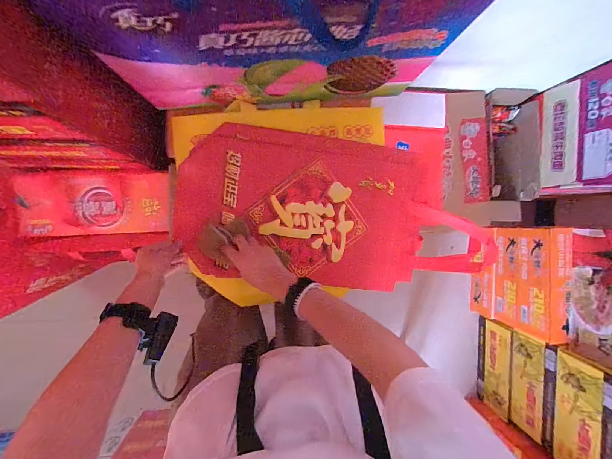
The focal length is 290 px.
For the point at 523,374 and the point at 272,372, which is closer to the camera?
the point at 272,372

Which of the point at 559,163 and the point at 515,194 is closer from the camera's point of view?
the point at 559,163

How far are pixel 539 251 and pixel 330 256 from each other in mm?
880

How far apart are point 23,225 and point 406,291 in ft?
4.243

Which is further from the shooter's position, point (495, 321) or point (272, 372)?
point (495, 321)

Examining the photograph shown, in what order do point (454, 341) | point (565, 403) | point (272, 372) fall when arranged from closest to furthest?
point (272, 372) < point (565, 403) < point (454, 341)

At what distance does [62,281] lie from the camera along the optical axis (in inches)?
28.25

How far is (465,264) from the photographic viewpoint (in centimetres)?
58.5

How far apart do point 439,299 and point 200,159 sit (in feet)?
4.468

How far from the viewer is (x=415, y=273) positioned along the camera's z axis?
131.0cm

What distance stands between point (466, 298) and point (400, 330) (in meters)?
0.360

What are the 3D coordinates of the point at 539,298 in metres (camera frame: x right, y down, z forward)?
(0.838, 0.249, 1.043)

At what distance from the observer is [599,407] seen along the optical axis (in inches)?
34.93

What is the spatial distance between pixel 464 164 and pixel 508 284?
60.2 cm

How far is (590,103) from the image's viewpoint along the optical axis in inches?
30.39

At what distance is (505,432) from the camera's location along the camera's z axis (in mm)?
1178

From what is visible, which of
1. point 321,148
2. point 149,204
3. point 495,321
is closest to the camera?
point 321,148

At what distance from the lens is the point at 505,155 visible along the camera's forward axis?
105.7cm

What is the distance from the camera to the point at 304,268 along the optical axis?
1.982ft

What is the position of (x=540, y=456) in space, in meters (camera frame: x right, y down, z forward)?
(0.858, 0.832, 1.064)

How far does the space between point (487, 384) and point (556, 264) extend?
0.667 metres

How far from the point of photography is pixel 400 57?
0.445 meters

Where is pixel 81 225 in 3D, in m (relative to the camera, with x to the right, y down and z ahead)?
(-0.488, -0.008, 0.631)
